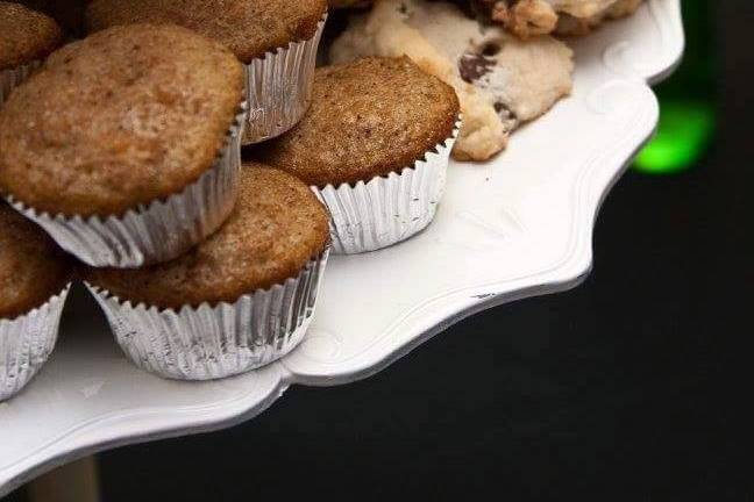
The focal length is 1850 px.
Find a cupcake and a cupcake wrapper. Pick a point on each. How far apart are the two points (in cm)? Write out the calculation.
Cupcake: at (225, 287), depth ≈ 49.7 cm
Cupcake wrapper: at (153, 219), depth ≈ 47.9 cm
Difference across the image ≈ 2.5 cm
Depth difference = 49.7 - 47.9 = 1.8 cm
Distance = sqrt(difference across the image^2 + depth difference^2) = sqrt(2.5^2 + 1.8^2) = 3.1 cm
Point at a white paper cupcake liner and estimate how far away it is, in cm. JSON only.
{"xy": [215, 328], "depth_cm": 50.8}
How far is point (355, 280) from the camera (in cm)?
55.0
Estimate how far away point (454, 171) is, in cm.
58.9
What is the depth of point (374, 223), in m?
0.550
